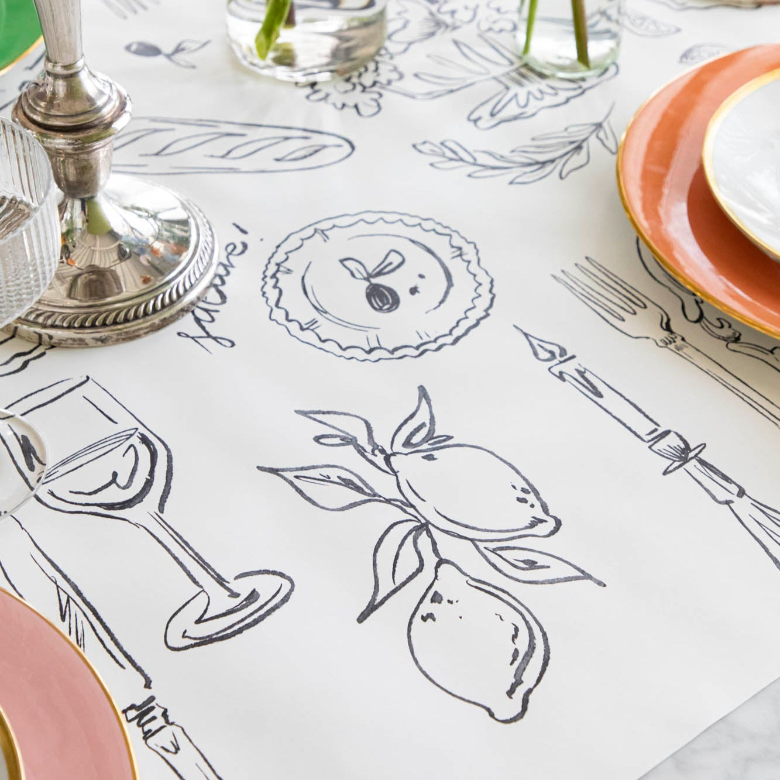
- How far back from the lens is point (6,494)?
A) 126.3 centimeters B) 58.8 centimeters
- B
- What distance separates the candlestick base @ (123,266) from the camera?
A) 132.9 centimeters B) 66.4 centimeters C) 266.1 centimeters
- B
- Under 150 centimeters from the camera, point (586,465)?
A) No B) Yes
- B
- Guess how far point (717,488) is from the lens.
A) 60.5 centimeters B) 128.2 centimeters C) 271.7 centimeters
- A
